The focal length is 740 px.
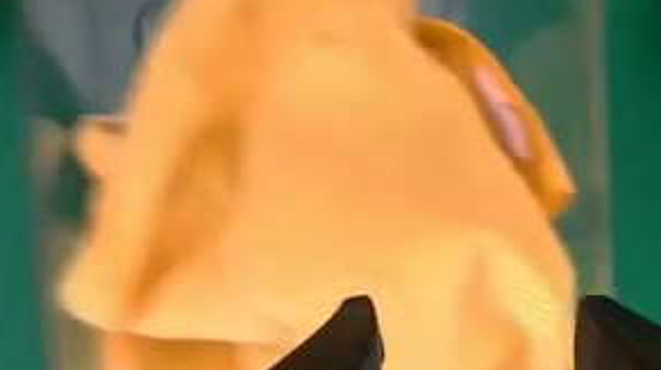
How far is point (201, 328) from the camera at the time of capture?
194 millimetres

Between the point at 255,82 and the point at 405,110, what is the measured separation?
0.146 feet

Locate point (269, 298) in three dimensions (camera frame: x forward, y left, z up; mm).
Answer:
(190, 15, -29)

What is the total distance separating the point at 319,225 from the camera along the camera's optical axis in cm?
19.7

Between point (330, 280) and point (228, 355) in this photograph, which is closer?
point (330, 280)

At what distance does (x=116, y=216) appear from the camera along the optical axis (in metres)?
0.199

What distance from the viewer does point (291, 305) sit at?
189 millimetres

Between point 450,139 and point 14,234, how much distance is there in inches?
6.39

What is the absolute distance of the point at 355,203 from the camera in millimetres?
200

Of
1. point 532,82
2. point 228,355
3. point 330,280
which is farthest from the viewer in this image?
point 532,82

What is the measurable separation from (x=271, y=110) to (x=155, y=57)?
3.5 centimetres

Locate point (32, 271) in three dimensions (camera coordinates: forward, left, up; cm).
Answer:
(27.5, 10.6, -3.1)

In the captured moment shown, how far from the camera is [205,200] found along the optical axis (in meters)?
0.206

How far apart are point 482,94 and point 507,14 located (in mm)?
92

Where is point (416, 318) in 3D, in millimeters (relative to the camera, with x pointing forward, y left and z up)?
(191, -23, -35)

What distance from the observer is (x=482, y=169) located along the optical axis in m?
0.211

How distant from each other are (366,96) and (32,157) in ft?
0.430

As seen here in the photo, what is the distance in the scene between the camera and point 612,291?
0.324 m

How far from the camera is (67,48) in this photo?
0.277 meters

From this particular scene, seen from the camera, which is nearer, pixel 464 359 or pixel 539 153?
pixel 464 359

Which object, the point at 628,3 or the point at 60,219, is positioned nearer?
the point at 60,219

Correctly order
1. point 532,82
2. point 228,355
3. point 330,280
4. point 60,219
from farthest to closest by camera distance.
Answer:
point 532,82
point 60,219
point 228,355
point 330,280

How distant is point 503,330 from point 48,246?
170mm
